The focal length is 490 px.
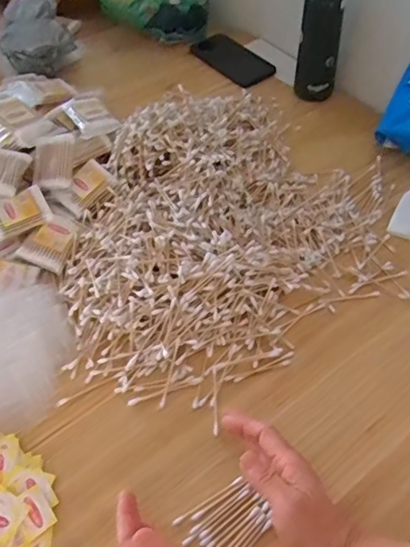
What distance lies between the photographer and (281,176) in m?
0.654

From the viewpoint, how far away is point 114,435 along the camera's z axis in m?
0.474

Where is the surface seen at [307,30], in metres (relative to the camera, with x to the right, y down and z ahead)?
(0.143, -0.341, 0.684)

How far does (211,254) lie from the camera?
54.3 centimetres

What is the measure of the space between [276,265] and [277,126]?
0.256 meters

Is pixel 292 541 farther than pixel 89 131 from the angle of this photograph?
No

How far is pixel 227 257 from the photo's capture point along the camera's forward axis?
0.535 metres

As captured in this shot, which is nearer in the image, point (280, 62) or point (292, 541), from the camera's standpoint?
point (292, 541)

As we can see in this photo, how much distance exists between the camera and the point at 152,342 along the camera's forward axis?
517mm

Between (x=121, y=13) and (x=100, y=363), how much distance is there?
2.212 feet

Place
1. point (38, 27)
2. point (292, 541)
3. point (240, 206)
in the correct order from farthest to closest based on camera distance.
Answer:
1. point (38, 27)
2. point (240, 206)
3. point (292, 541)

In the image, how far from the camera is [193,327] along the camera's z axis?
51.9cm

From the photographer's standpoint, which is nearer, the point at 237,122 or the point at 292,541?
the point at 292,541

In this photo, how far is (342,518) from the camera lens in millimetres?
376

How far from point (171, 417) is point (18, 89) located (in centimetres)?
52.0

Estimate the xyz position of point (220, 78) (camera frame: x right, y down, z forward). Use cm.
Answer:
(2.6, -32.1, 80.7)

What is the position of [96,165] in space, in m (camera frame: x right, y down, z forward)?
(-0.141, -0.140, 0.644)

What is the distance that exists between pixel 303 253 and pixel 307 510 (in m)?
0.295

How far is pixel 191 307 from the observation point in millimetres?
523

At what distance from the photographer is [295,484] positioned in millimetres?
368

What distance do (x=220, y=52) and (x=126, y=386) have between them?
1.978 feet

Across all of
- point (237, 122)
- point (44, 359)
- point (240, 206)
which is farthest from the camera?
point (237, 122)

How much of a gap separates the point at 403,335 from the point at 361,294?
0.203 ft
